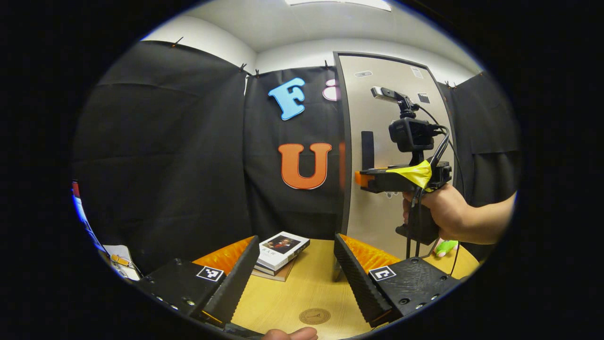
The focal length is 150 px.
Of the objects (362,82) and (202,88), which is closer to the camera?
(362,82)

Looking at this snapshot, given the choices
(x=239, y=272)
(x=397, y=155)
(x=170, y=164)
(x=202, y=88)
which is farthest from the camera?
(x=202, y=88)

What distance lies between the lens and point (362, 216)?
1.200 feet

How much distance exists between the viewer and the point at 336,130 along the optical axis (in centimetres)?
82.0

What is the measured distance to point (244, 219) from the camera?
0.892 meters

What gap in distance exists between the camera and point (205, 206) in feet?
2.228

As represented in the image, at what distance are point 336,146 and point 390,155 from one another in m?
0.492

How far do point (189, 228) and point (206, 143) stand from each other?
0.533m

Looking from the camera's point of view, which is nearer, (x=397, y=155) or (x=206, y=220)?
(x=397, y=155)

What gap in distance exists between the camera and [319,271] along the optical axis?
20.39 inches

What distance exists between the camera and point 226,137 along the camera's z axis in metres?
0.794

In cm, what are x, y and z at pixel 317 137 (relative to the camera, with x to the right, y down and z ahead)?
(10.0, -22.4, 84.0)

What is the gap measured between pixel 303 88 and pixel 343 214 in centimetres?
90.8

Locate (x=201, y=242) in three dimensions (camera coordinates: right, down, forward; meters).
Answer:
(-0.557, 0.457, 0.625)

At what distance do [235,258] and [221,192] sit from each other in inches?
30.99

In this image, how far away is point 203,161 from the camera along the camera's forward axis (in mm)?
678

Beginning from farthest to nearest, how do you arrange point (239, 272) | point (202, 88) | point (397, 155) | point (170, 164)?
1. point (202, 88)
2. point (170, 164)
3. point (397, 155)
4. point (239, 272)

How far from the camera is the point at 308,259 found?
0.611 metres

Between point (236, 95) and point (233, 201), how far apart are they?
0.789 m

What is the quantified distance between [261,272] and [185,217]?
48.5 centimetres

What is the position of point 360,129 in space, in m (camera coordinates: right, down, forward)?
(0.155, -0.124, 0.352)

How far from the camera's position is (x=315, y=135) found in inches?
33.19
